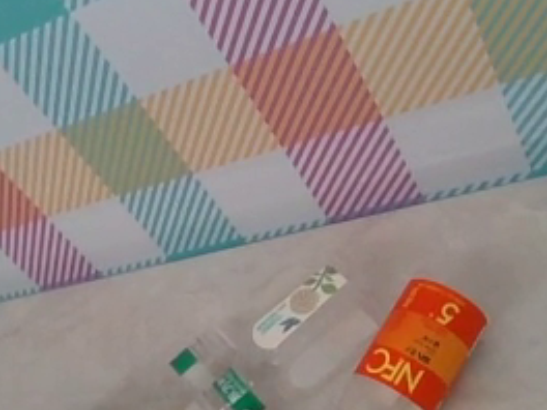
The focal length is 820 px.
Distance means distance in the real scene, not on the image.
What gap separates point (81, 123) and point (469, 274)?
1.113 feet

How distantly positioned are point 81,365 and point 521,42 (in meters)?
0.461

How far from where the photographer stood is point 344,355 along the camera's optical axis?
0.604 meters

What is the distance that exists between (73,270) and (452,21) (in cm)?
47.0

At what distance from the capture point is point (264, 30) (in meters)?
0.601

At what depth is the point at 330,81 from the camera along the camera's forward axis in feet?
2.049

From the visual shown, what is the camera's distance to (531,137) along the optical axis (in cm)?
63.4

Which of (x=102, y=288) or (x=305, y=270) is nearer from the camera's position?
(x=305, y=270)

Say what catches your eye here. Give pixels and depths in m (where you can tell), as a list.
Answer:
- green-capped clear bottle (224, 392)
- orange-labelled NFC bottle (413, 346): 0.508 m
- white-labelled bottle (301, 309): 0.572 m

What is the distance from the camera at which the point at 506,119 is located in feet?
2.049

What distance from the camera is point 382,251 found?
66.0cm

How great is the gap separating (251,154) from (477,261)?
20.5 cm

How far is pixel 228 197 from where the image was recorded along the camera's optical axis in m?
0.732

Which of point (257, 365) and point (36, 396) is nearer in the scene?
point (257, 365)

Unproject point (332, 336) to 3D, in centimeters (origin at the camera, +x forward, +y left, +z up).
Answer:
(62.2, -4.5, -10.1)

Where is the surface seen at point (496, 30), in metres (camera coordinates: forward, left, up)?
(0.574, -0.148, 0.114)

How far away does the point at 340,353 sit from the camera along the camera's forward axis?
60.8 centimetres

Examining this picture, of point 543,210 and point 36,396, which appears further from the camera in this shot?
point 36,396
